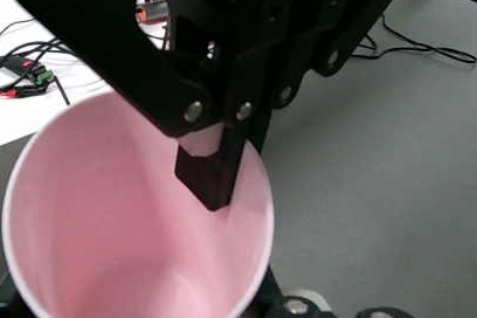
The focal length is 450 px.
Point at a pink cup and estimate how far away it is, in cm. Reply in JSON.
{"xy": [137, 276], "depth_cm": 19.6}
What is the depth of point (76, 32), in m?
0.087
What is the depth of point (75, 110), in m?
0.138
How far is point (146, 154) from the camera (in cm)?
15.9
